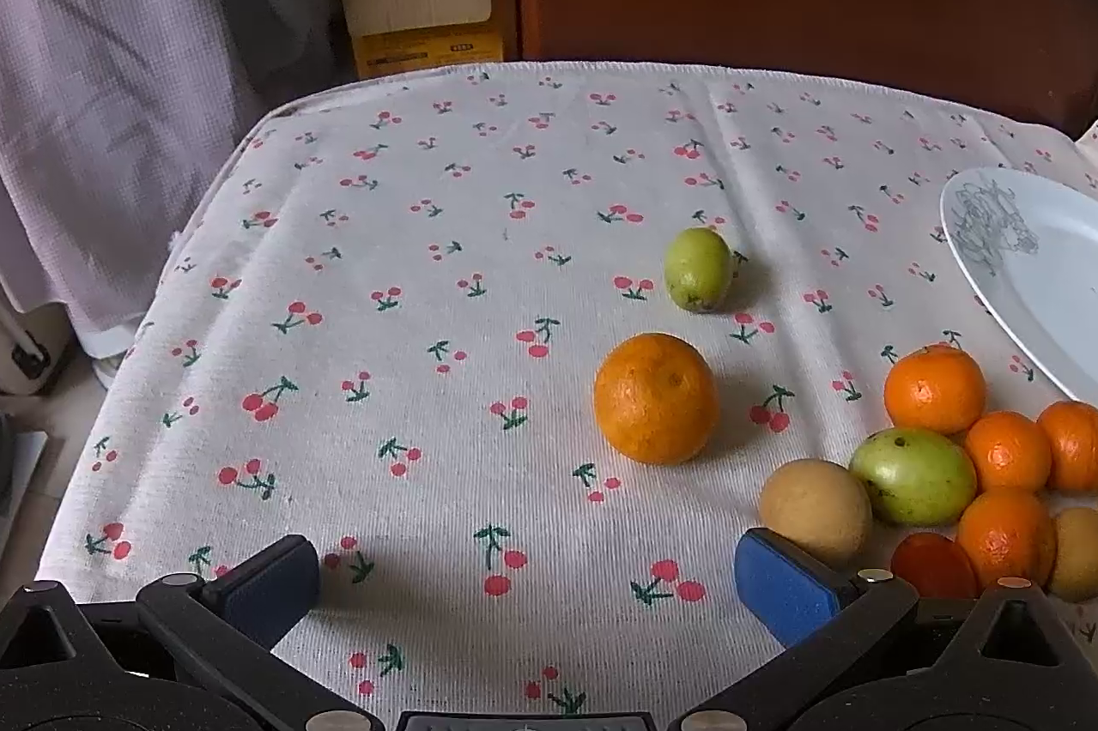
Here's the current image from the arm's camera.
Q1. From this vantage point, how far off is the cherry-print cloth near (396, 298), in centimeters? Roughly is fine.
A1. 22 centimeters

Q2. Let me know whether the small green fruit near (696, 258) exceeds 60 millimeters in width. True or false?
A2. false

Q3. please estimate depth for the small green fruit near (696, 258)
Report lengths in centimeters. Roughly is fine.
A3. 21 centimeters

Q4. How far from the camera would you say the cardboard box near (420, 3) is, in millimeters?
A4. 442 millimeters

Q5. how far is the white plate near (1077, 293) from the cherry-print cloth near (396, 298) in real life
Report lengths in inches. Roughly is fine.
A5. 12 inches

